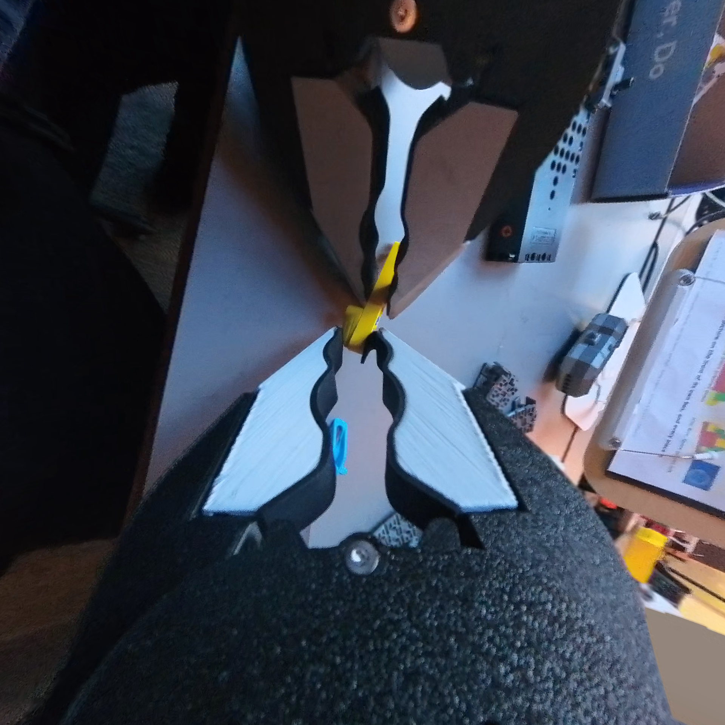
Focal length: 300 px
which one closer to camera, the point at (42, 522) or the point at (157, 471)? The point at (157, 471)
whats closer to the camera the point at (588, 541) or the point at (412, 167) The point at (588, 541)
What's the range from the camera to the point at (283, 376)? 4.0 in
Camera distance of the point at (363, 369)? 7.3 in
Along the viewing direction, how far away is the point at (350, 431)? 7.7 in
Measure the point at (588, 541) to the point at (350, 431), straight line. 5.8 in
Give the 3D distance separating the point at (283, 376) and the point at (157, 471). 3.2 in
